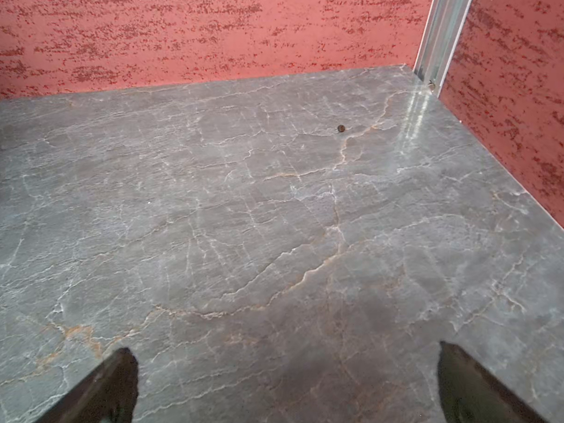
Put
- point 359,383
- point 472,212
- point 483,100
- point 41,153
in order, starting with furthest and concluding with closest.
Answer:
1. point 483,100
2. point 41,153
3. point 472,212
4. point 359,383

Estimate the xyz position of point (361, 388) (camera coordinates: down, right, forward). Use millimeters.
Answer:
(89, 43, 178)

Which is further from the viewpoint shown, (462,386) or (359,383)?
(359,383)

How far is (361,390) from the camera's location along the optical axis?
17.8 cm

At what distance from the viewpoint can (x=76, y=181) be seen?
28.2 cm

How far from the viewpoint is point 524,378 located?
18.1 cm

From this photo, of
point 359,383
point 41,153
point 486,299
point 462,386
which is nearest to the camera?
point 462,386

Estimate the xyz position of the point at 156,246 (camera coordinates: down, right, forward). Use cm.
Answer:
(2.3, -9.4, 23.7)

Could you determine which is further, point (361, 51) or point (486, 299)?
point (361, 51)

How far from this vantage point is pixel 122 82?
0.406m

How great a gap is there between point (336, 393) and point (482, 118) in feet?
1.182

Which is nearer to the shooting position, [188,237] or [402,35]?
[188,237]

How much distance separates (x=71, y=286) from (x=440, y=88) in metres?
0.487

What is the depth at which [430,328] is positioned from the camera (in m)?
0.199

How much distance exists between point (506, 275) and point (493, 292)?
0.019m

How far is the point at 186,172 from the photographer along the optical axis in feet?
0.947

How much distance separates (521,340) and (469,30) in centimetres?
35.0

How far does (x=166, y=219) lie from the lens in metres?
0.253

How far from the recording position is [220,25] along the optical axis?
1.241 ft

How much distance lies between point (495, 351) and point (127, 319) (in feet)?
0.736

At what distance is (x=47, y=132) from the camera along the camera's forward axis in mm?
328

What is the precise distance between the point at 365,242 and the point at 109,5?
0.375 meters

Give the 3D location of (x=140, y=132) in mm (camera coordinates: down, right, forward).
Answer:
(-79, -150, 328)
